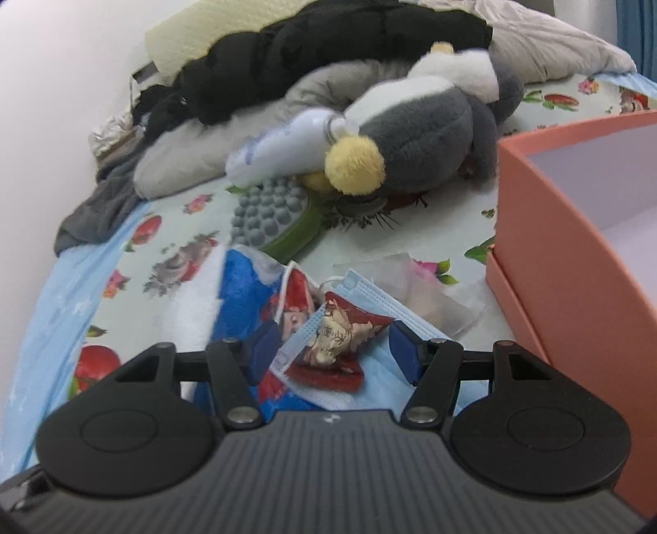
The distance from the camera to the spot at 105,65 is 123 centimeters.
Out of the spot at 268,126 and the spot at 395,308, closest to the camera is the spot at 395,308.
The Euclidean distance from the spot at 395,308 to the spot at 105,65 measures 219 centimeters.
